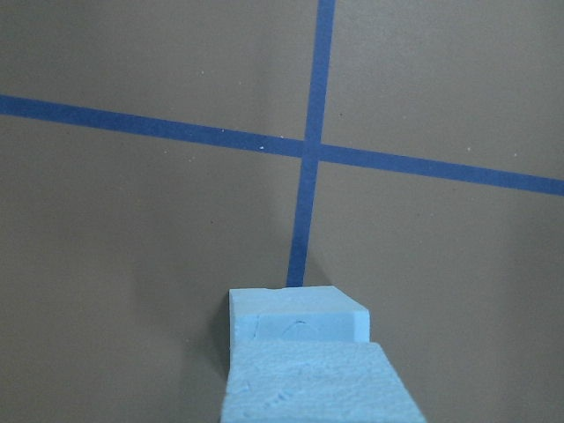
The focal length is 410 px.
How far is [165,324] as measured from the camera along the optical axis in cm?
22.9

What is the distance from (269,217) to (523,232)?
164mm

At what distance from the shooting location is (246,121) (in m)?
0.232

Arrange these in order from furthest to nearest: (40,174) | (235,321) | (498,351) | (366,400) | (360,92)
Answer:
(498,351) → (360,92) → (40,174) → (235,321) → (366,400)

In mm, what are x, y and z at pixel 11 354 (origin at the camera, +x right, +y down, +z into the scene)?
(-144, 76, 217)

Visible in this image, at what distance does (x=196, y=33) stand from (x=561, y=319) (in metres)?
0.290

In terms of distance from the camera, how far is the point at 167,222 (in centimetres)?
22.7

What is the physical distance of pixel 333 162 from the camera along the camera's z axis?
24.0cm

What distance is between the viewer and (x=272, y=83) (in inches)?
9.17

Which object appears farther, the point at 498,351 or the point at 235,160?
the point at 498,351

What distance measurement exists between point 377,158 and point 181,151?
114mm

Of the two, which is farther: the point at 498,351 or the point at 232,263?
the point at 498,351

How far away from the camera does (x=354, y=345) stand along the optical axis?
0.141m

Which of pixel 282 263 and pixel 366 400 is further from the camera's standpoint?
pixel 282 263

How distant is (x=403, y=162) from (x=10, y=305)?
0.766ft

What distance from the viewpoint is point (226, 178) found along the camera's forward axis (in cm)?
23.1

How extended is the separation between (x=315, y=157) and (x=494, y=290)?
14.4 centimetres

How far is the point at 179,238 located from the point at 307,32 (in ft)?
0.455

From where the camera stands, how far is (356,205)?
24.4 cm

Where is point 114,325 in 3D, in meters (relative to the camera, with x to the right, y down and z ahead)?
(-0.092, 0.062, 0.225)

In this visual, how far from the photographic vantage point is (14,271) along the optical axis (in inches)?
8.50

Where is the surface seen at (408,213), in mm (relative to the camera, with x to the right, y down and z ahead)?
(77, 0, 249)

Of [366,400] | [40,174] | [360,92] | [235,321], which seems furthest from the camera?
[360,92]
